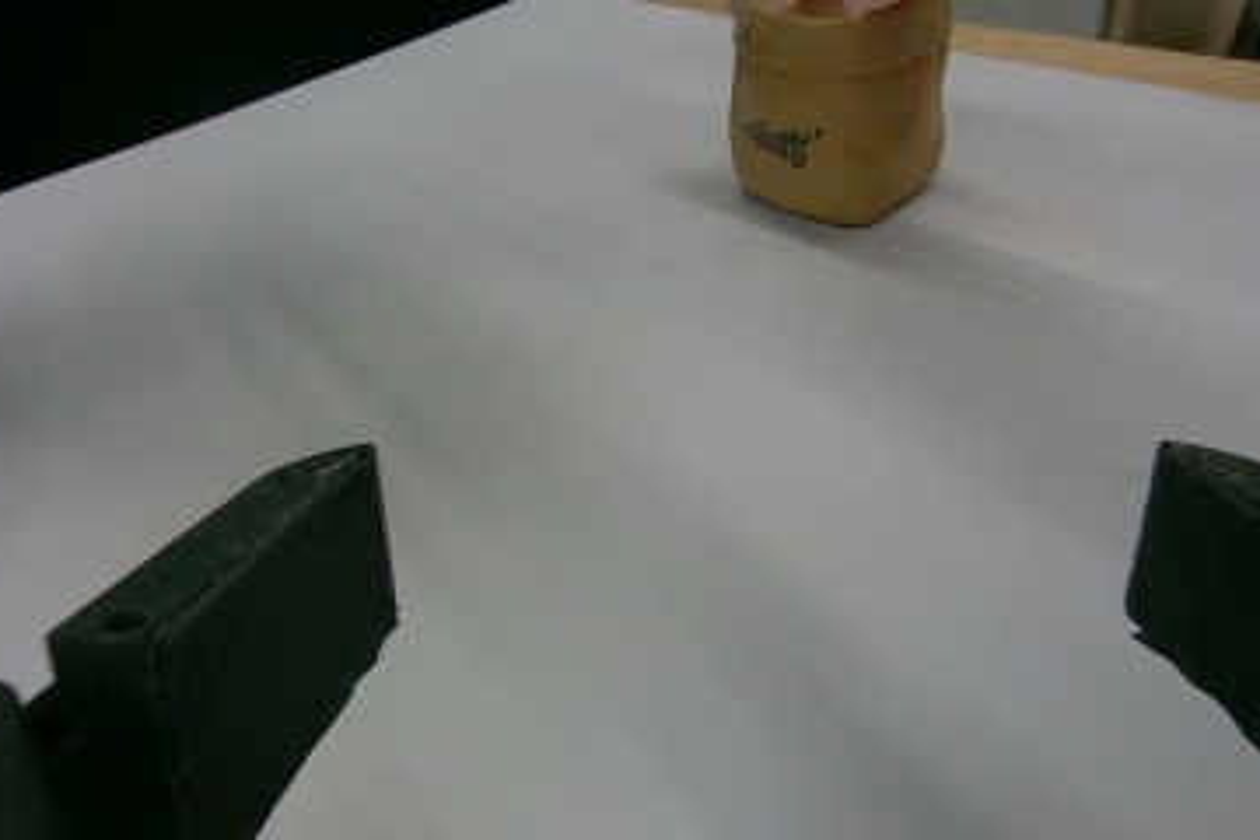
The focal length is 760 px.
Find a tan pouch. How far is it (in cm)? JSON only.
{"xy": [834, 89], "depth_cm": 25.8}
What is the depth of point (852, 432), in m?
0.216
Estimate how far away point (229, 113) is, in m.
0.536
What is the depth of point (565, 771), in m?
0.158
